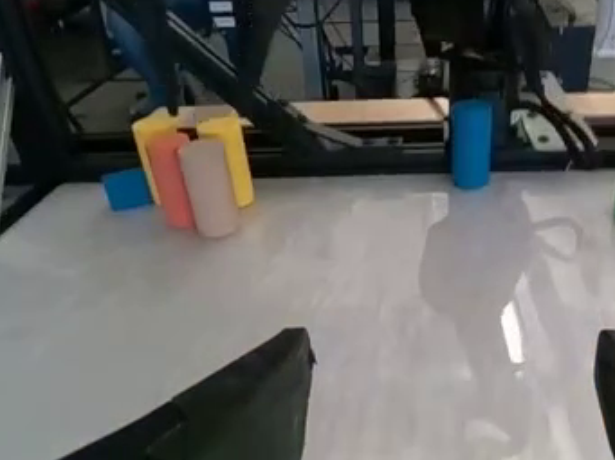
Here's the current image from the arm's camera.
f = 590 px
Shift needed to aim at the blue cylinder at <471, 112>, excluding any forward motion, in cm? Tell me briefly.
4.4cm to the right and 0.9cm up.
Is the blue block at <127, 183> located at the right of the gripper, in this picture?
no
How far ahead along the tool axis is the blue cylinder at <471, 112> from the TCP, in cm? Tell me briefly.
33.6cm in the pointing direction.
Estimate how far from the lens the blue block at <127, 183> is. Answer in cm. Tell me briefly.
43.3cm or so.
